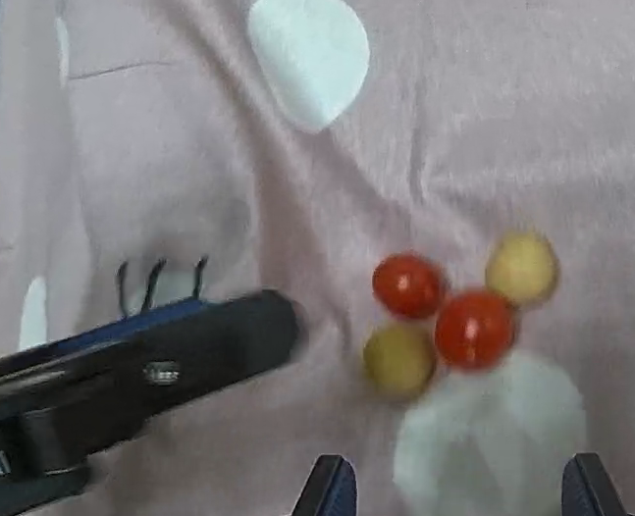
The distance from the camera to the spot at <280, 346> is fifteen centimetres.
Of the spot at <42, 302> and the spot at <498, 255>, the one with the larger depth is the spot at <42, 302>.
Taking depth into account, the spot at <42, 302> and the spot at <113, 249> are twelve centimetres apart.
